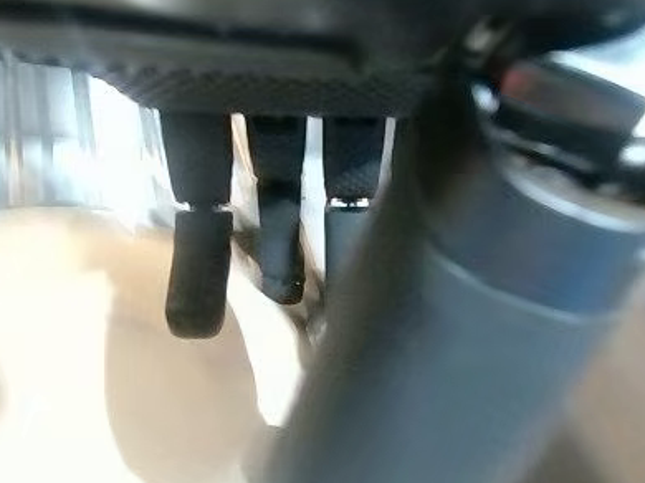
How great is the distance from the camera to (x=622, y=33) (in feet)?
0.149

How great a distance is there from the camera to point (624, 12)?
0.044 meters

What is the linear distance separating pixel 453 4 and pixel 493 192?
1.7cm

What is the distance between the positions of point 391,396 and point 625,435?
0.220m

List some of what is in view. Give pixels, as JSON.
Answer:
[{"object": "plate", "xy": [33, 402]}]

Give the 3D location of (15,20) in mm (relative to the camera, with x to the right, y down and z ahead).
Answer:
(-29, -21, 51)

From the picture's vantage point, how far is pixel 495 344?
52 millimetres

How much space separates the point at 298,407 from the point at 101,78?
0.051 m

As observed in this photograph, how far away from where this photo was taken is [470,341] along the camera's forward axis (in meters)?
0.052

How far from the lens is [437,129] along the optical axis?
0.053 metres

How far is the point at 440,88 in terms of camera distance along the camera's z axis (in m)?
0.054

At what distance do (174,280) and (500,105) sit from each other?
9.9 cm

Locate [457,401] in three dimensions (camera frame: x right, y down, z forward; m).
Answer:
(0.016, 0.019, 0.056)

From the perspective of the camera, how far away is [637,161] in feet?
0.166

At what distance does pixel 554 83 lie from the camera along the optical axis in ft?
0.157
